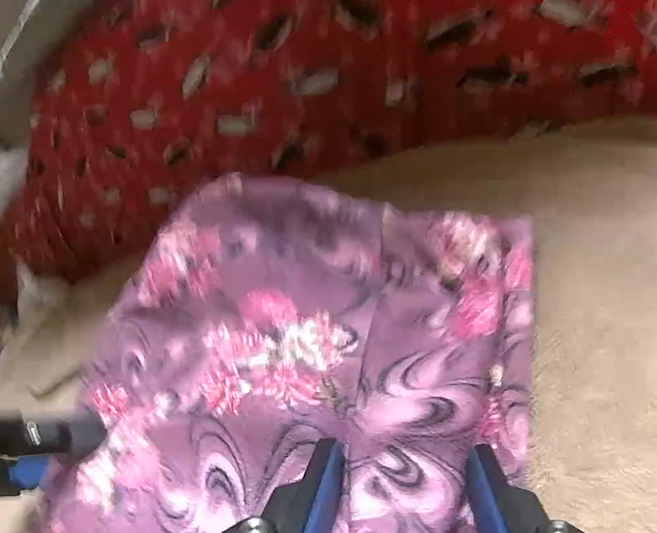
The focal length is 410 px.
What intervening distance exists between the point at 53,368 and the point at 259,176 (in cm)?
28.9

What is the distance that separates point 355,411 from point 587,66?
30.2cm

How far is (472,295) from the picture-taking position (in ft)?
0.473

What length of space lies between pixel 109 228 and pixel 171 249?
36.7 centimetres

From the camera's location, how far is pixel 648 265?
0.134 m

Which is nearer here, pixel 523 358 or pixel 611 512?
pixel 611 512

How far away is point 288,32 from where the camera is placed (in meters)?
0.298

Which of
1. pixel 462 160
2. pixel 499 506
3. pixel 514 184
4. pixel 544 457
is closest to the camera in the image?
pixel 499 506

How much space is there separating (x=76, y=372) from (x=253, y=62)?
304mm

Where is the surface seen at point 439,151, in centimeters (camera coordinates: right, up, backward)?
(7.7, 8.6, -28.4)

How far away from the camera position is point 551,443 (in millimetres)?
108

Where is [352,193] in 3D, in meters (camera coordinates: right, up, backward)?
(0.016, 0.052, -0.289)

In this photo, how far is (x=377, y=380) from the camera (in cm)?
12.9

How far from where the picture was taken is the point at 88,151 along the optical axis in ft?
1.392

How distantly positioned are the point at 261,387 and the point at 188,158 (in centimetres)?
33.1

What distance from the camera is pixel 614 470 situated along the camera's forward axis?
0.088 m

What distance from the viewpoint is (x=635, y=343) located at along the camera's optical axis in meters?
0.114

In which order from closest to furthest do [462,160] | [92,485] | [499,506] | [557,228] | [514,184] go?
1. [499,506]
2. [92,485]
3. [557,228]
4. [514,184]
5. [462,160]

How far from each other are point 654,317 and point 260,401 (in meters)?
0.151

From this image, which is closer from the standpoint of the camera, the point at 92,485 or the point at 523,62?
the point at 92,485

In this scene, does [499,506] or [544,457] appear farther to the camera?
[544,457]

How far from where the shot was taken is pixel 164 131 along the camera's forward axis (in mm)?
387

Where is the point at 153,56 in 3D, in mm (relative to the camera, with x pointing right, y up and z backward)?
(-175, 209, -333)
